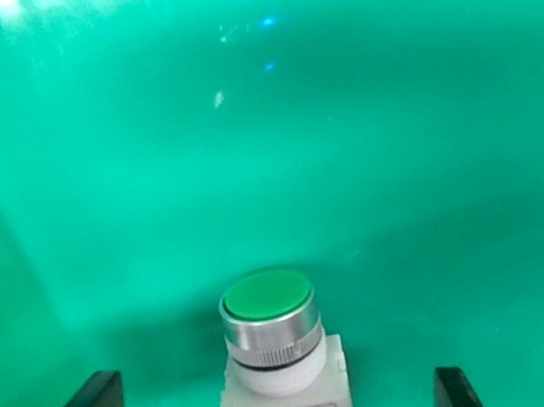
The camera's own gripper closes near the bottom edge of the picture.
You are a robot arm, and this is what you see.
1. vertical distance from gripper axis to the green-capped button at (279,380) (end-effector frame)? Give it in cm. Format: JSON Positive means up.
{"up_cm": 1.8}
